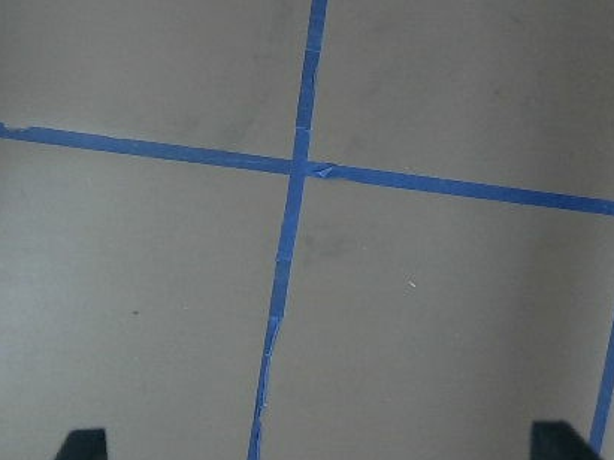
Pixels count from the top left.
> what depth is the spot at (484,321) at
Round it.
about 48 centimetres
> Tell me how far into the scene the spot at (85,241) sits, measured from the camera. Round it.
about 44 centimetres
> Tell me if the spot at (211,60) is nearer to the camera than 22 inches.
yes
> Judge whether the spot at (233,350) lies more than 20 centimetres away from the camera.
yes
